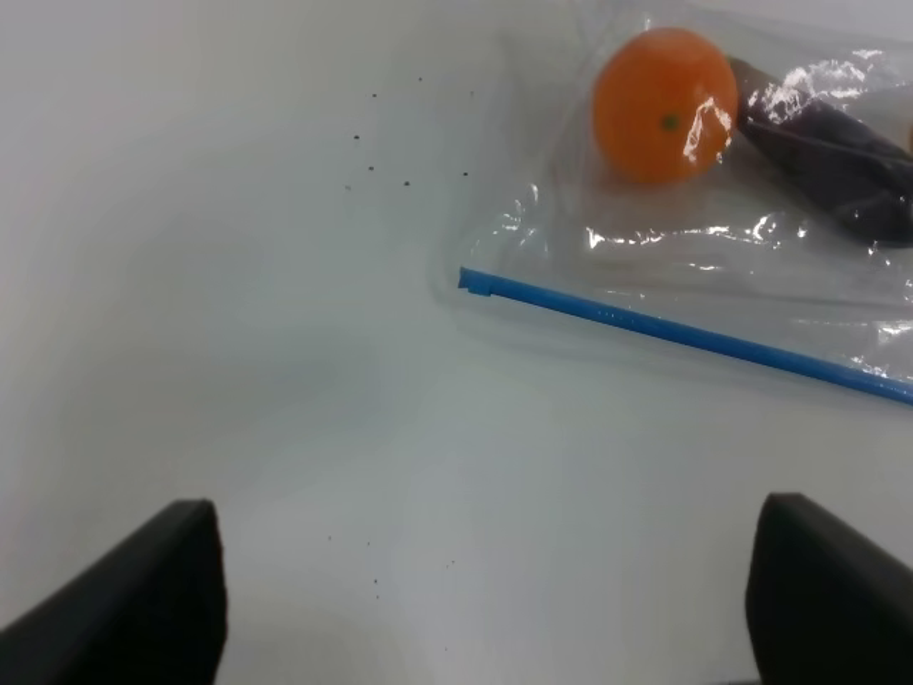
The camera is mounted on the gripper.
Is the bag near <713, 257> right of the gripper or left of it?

Right, judging by the image.

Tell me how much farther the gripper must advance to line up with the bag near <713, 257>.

About 31.6cm, forward only.

